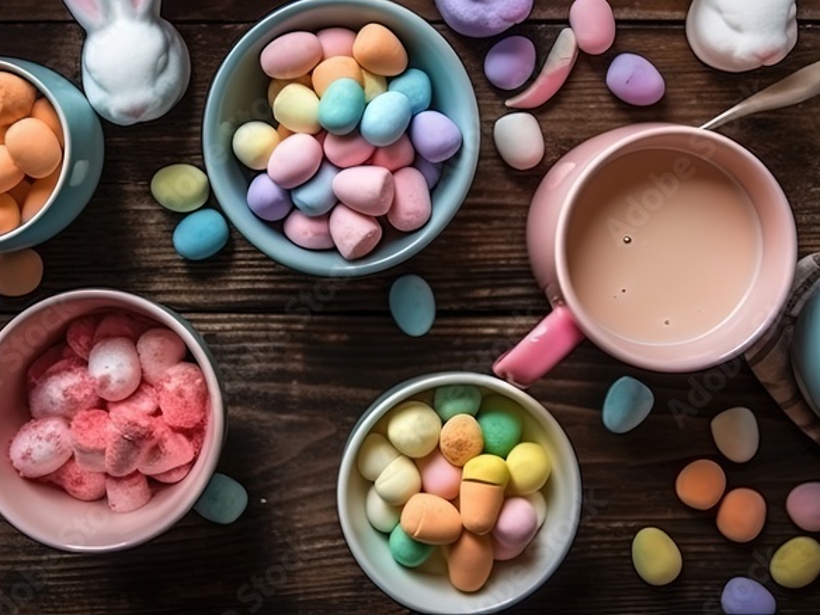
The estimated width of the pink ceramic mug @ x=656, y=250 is 0.099 meters.
